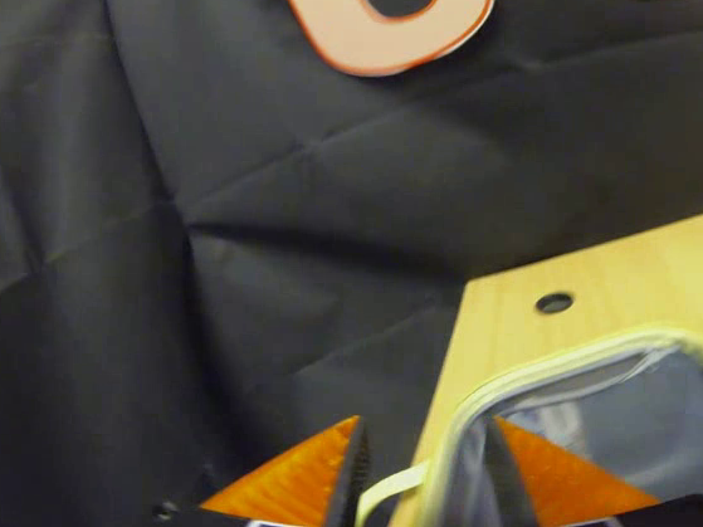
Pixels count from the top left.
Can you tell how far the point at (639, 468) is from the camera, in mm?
177 mm
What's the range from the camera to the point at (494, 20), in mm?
411 mm
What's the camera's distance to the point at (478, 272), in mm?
650 mm
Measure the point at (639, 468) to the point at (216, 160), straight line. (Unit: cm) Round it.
69 cm
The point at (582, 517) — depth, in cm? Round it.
6 cm
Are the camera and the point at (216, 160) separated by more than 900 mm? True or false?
False
